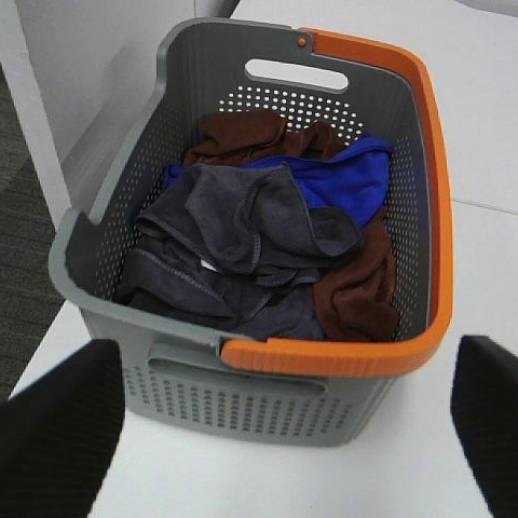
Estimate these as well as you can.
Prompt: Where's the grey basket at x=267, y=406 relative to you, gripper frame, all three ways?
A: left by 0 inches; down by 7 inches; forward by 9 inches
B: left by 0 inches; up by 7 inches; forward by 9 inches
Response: A

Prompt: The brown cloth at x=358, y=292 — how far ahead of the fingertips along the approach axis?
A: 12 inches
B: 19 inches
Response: A

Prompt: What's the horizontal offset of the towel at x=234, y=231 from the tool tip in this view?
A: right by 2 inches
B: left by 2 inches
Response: B

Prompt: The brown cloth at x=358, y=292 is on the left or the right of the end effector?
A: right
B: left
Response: A

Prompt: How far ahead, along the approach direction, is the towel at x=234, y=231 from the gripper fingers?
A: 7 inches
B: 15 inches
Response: B

